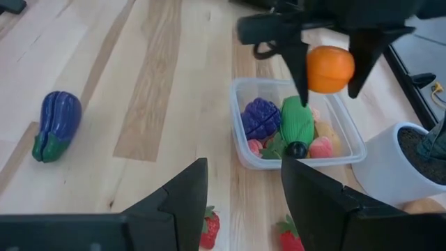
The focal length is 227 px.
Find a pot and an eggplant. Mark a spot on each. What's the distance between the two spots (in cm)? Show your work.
Pot: at (401, 161), depth ~ 26.7 cm
Eggplant: at (57, 124), depth ~ 21.5 cm
Gap in the image plane ~ 37.3 cm
Depth gap = 26.7 - 21.5 = 5.2 cm
Straight-line distance = sqrt(gap in the image plane**2 + depth gap**2) = sqrt(37.3**2 + 5.2**2) = 37.7 cm
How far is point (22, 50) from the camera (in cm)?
27.8
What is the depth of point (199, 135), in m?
0.29
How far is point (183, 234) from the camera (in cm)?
6.5
